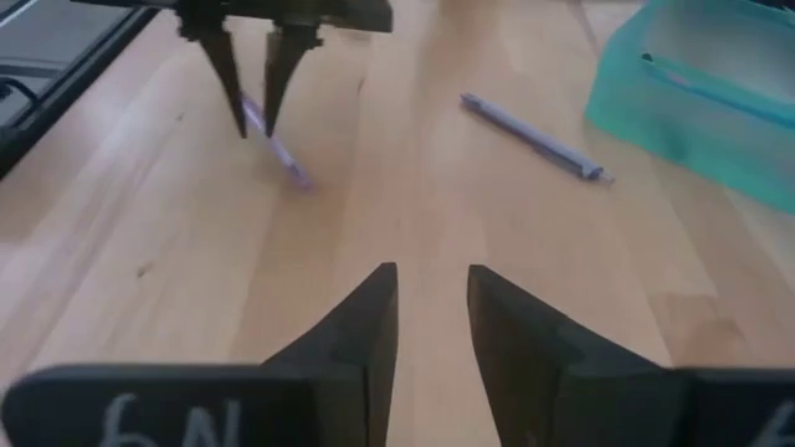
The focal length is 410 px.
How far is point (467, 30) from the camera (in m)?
0.452
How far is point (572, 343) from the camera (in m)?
0.066
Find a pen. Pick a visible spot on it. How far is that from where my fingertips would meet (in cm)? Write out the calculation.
Where the fingertips would meet: pixel (436, 291), depth ≈ 10.9 cm
Pen: pixel (553, 149), depth ≈ 31.5 cm
Ahead = object depth - fingertip depth = 31.5 - 10.9 = 20.6 cm
Right of the fingertips ≈ 11.1 cm
Down from the fingertips ≈ -7.5 cm
Distance = sqrt(ahead^2 + right^2 + down^2) = sqrt(20.6^2 + 11.1^2 + (-7.5)^2) = 24.6 cm
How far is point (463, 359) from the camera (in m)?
0.212
